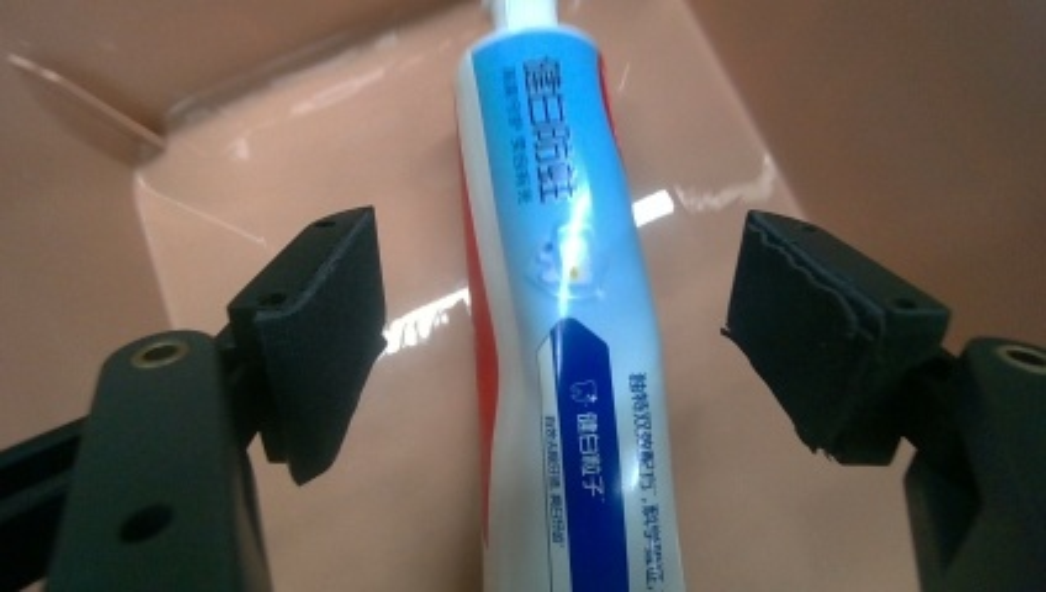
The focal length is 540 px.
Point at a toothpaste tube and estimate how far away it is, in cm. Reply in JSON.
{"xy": [556, 307], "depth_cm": 10.3}
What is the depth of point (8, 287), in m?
0.118
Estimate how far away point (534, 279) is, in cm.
10.6
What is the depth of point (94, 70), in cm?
14.1
